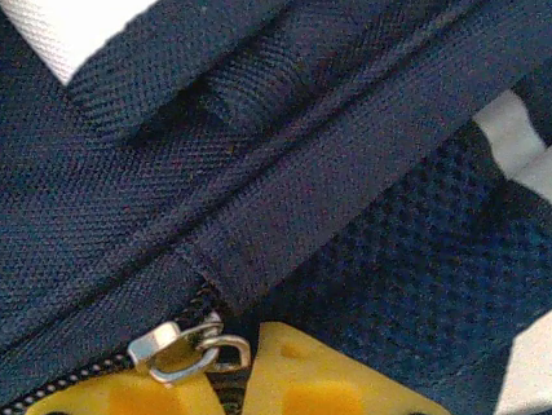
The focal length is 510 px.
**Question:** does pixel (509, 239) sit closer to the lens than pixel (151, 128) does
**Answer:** No

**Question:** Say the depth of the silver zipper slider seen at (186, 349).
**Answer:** Around 79 millimeters

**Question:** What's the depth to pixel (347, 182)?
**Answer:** Around 82 millimeters

